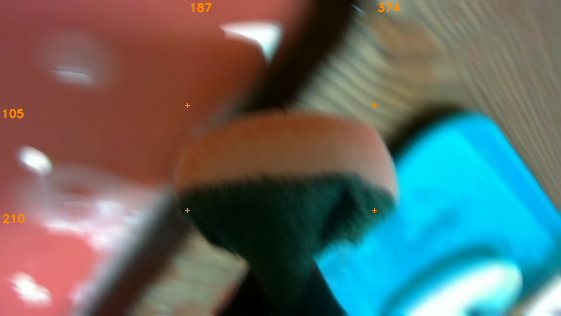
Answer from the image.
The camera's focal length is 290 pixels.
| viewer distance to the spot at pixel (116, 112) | 119 mm. |
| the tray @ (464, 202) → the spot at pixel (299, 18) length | 222 mm. |
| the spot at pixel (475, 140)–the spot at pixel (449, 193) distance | 53 mm. |
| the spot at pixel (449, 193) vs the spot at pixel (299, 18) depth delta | 111 mm. |
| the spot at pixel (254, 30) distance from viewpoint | 119 mm. |
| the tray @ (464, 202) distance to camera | 249 mm. |
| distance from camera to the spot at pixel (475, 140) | 203 mm. |
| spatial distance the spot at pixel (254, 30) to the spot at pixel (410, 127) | 122 mm. |
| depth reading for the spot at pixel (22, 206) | 128 mm. |
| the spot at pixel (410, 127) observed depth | 186 mm. |
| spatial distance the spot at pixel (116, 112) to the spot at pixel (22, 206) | 64 mm. |
